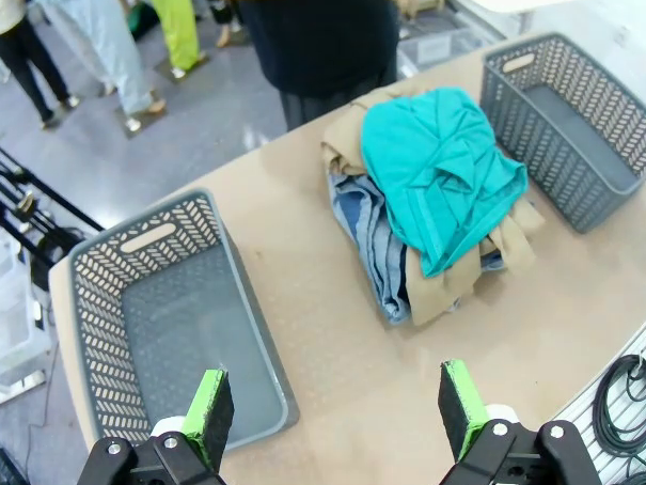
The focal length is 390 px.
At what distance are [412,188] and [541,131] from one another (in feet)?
0.767

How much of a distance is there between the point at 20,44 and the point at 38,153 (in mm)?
796

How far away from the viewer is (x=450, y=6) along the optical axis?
2.172m

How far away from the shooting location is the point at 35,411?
1.320 meters

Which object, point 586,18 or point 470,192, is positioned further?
point 586,18

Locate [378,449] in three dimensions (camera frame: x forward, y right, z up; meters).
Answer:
(0.414, 0.067, -0.246)

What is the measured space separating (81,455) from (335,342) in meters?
1.464

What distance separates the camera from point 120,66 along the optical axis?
1652mm

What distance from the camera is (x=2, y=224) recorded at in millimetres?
1021

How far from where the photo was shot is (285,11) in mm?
606

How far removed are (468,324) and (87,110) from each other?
2732mm

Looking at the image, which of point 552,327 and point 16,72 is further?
point 16,72

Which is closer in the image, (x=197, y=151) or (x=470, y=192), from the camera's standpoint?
(x=470, y=192)

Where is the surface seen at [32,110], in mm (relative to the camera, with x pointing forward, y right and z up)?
(2424, -2397, 1102)

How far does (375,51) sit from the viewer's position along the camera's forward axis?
72.9cm

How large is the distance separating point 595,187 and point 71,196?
7.642 ft

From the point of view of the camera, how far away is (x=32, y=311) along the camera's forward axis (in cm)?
142.0

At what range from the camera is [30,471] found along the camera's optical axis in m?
1.170

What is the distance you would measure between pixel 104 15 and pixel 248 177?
149.4cm

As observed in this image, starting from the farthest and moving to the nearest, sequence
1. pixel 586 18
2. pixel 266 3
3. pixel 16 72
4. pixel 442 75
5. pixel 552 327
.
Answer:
1. pixel 16 72
2. pixel 586 18
3. pixel 442 75
4. pixel 266 3
5. pixel 552 327

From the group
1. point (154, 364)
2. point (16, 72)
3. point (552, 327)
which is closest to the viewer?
point (552, 327)

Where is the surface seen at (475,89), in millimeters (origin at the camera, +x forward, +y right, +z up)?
(650, 287, 287)

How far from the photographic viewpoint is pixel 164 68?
2266 mm
